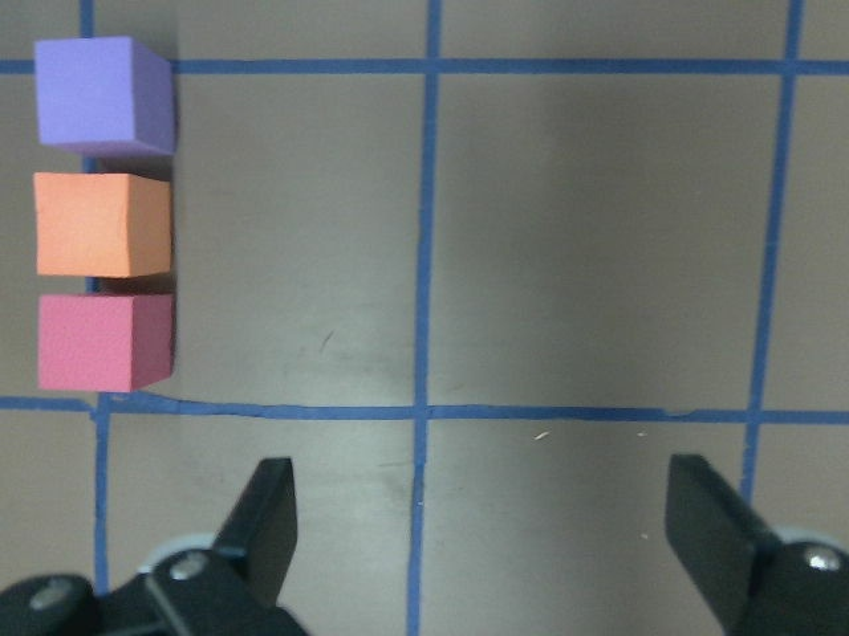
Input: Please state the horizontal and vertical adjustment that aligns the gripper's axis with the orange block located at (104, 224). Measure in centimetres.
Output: Shift 22.0 centimeters to the left and 4.8 centimeters up.
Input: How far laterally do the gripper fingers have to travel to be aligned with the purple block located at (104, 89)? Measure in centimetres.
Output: Probably 21.2 centimeters to the left.
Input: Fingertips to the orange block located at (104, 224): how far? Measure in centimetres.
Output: 32.2 centimeters in a straight line.
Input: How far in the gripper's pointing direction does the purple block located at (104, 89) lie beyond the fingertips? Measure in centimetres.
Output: Looks like 23.2 centimeters.
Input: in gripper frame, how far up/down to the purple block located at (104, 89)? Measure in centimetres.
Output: It's 12.7 centimeters up.
